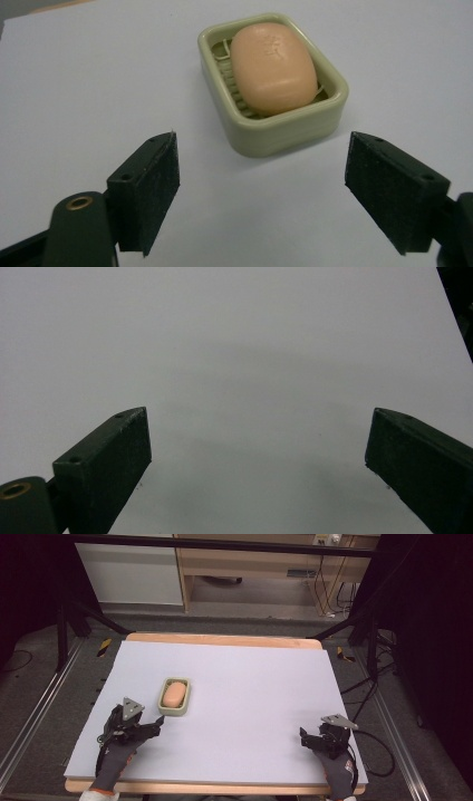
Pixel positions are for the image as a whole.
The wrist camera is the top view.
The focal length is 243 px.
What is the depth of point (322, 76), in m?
0.176
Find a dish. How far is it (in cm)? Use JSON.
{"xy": [279, 133], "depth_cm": 15.8}
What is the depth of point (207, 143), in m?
0.183
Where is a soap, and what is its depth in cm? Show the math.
Position in the image: (273, 61)
Endpoints: (235, 77), (310, 56)
Apparent span = √((310 − 235)² + (77 − 56)²) = 78 px
Physical span ≈ 5.7 cm
Distance = focal length × physical span ÷ apparent span = 243 × 5.7 ÷ 78 = 17.8 cm
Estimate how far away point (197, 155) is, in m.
0.178
